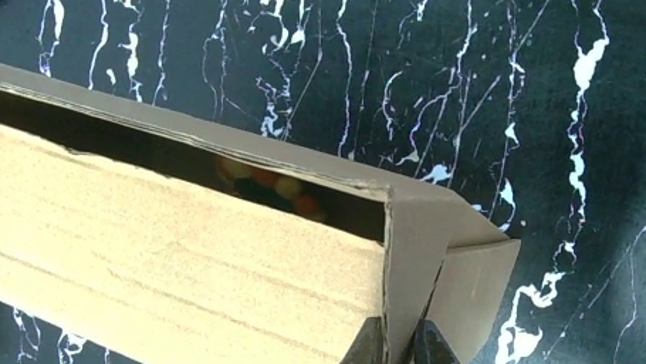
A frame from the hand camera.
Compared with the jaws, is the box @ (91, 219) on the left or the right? left
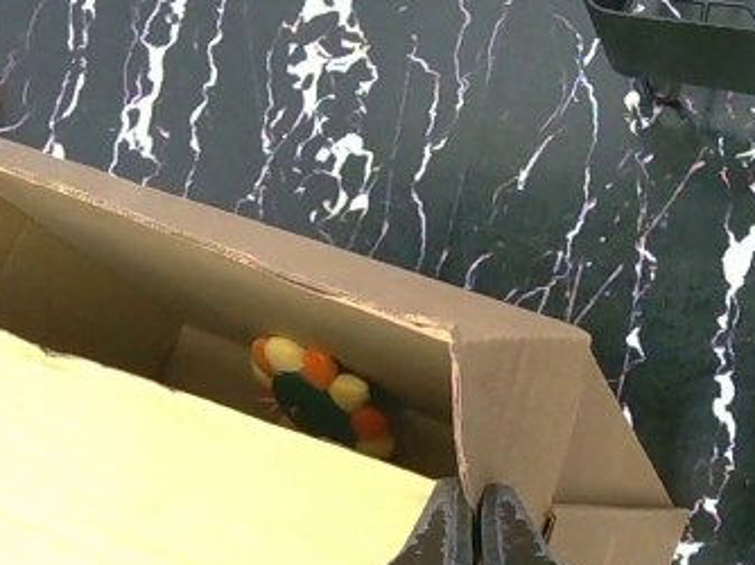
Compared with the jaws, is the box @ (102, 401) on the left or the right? left
